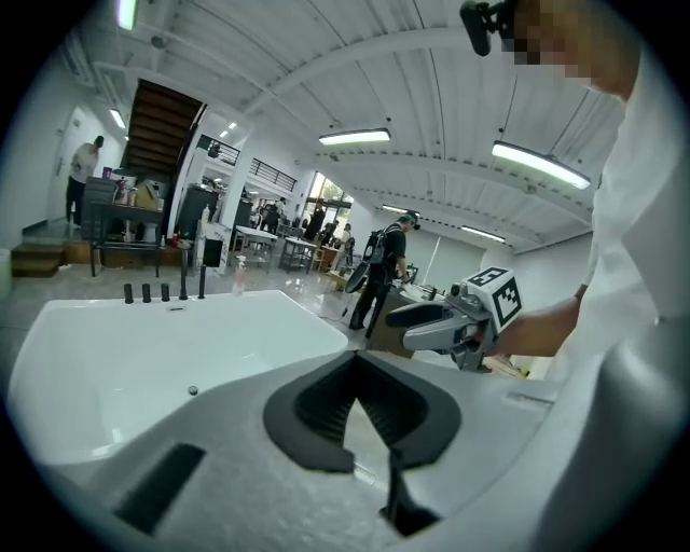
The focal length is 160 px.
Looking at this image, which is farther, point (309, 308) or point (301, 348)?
point (309, 308)

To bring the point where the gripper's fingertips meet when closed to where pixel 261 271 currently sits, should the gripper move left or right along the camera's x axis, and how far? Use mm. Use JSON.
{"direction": "left", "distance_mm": 1851}

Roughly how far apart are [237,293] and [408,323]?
3.484ft

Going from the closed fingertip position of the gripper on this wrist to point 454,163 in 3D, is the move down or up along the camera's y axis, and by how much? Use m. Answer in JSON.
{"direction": "up", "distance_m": 1.802}

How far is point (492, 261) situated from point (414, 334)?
17.779 feet

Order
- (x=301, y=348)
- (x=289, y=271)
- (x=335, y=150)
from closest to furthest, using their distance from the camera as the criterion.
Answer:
1. (x=301, y=348)
2. (x=335, y=150)
3. (x=289, y=271)

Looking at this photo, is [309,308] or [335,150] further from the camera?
[335,150]

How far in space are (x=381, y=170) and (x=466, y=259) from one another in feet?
11.193

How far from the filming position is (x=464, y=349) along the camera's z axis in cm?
19.5

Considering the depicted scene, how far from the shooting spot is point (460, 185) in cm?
260.5

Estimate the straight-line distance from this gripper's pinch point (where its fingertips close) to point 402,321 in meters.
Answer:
0.157

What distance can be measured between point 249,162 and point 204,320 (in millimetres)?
2985

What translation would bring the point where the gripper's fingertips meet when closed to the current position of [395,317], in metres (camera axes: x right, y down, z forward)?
(0.063, 0.015, 0.136)

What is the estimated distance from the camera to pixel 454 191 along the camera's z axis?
2.902 metres

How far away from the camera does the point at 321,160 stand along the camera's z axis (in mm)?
3346

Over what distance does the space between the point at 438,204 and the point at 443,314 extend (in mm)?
4617

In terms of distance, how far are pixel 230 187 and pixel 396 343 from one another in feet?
11.273

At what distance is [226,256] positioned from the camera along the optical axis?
7.503 feet

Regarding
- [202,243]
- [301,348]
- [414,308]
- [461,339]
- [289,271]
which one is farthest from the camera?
[289,271]

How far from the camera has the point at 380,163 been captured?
2705mm

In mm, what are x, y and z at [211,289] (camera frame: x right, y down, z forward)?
(-1906, 217, 1852)

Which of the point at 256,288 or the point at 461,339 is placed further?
the point at 256,288

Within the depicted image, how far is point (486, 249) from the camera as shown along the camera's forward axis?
3.871 meters

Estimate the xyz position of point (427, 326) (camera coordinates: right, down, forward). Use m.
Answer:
(0.100, 0.068, 0.193)

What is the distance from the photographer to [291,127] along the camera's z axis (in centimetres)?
238.1

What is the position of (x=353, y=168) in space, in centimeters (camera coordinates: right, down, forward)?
(8.0, -258.2, 358.6)

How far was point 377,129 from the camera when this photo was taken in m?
1.659
